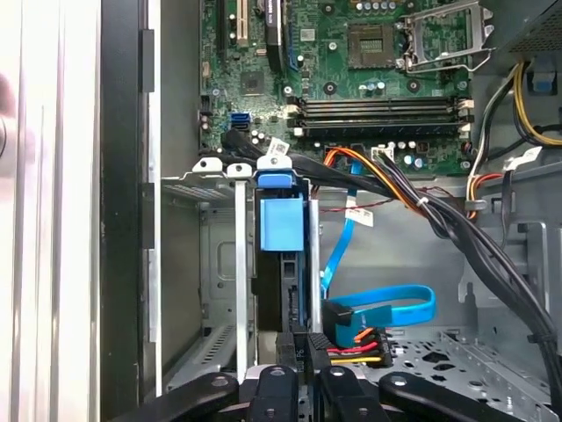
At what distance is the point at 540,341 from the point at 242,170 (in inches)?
7.39

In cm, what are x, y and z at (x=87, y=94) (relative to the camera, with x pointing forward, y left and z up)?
(35.0, 19.4, 12.2)

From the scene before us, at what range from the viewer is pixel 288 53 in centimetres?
30.1

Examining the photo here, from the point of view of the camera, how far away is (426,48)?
313 millimetres

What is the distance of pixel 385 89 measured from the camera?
1.032 feet

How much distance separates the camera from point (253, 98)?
12.63 inches

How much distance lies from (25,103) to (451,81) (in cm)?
41.7

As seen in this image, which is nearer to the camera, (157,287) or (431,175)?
(157,287)

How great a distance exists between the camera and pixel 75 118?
35.0 cm

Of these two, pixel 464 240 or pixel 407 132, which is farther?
pixel 407 132

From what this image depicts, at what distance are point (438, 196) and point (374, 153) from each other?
79 mm

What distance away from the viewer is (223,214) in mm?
332

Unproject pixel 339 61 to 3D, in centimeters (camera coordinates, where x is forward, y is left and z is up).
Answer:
(31.8, -5.5, 14.0)

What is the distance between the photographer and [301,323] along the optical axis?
178 millimetres

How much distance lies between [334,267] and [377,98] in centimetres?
15.7

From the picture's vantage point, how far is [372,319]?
5.18 inches

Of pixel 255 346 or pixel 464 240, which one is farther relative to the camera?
pixel 464 240
